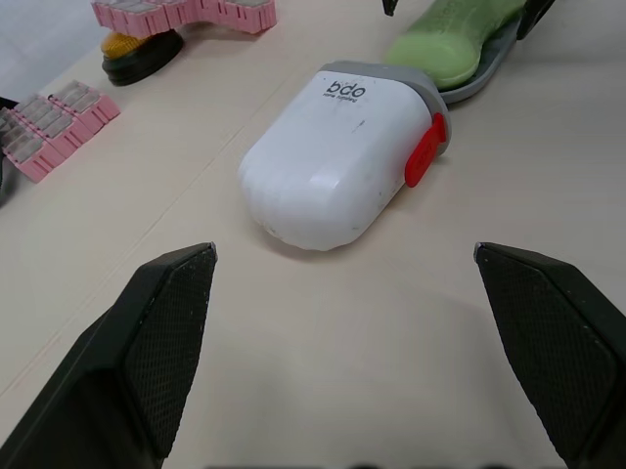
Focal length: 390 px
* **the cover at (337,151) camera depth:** 146 mm
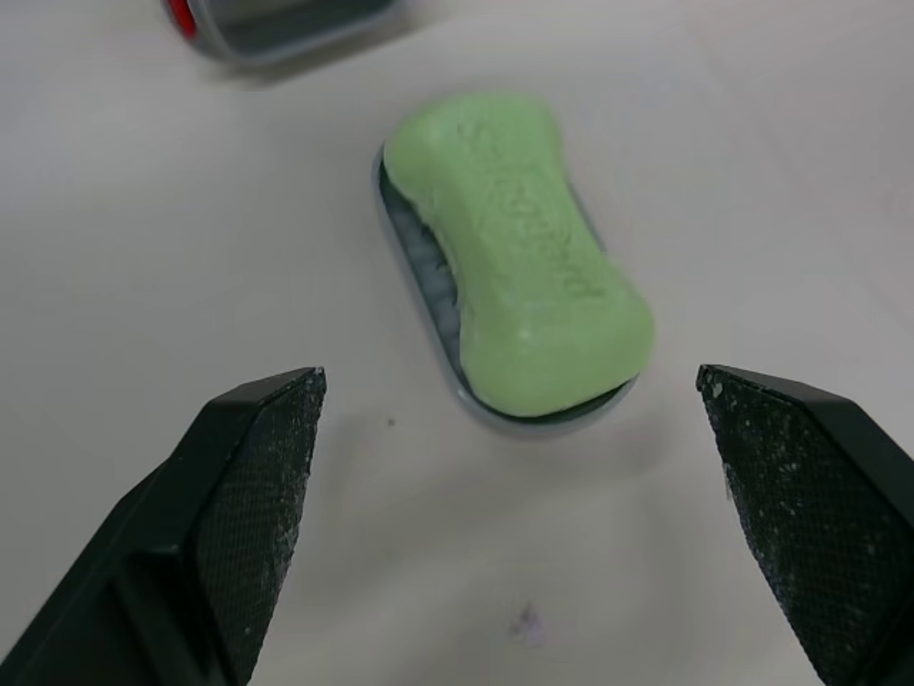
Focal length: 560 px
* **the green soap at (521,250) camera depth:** 135 mm
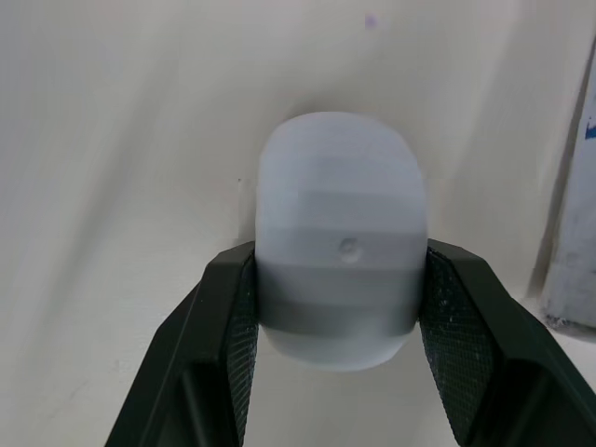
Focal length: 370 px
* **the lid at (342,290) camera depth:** 80 mm
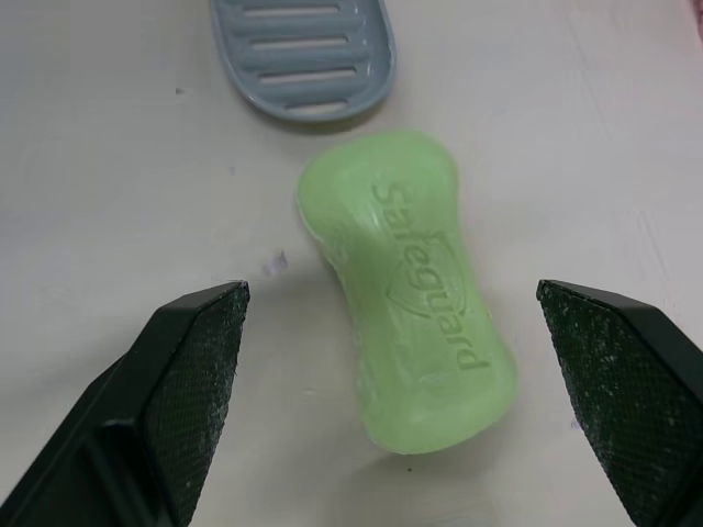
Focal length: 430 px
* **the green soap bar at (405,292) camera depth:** 118 mm
